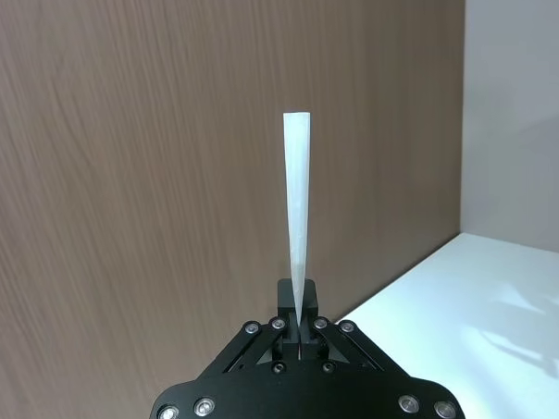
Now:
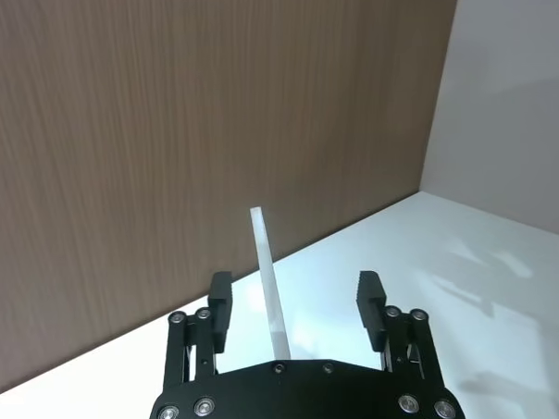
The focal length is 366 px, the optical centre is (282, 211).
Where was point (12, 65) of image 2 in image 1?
[73, 213]
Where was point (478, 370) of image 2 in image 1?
out of view
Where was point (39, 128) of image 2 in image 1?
[96, 257]
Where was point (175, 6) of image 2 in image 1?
[199, 129]
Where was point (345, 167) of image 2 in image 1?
[378, 227]
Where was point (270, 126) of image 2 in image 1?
hidden
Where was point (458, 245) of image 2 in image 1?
[509, 291]
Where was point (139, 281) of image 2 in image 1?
[193, 372]
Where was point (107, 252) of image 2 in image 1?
[162, 352]
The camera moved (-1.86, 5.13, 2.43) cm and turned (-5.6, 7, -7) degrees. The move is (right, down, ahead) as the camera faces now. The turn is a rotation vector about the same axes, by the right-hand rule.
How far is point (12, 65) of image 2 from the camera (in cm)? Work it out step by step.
In image 1: (73, 213)
Lens distortion: small
Corrected for the turn = (73, 213) rotated by (5.6, -7, 7) degrees = (11, 145)
Shift in y = 145 − 65 = 80 px
Pixels from centre = 145 − 211 = -66 px
Depth = (focal length × move down − pixels from centre × move ahead) ÷ shift = (366 × 5.13 − (-66) × 2.43) ÷ 80 = (1877.58 − (-160.38)) ÷ 80 = 2037.96 ÷ 80 = 25.5 cm
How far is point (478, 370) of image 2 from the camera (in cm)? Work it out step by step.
In image 1: out of view, so can't triangulate
Estimated depth ≈ 36.2 cm
